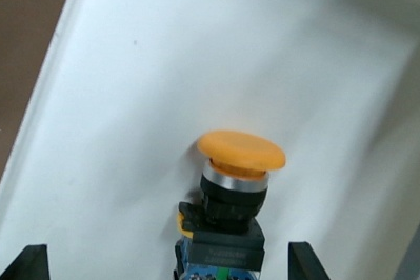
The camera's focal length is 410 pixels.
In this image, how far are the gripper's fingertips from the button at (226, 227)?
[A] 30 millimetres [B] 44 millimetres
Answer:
[A] 30 millimetres
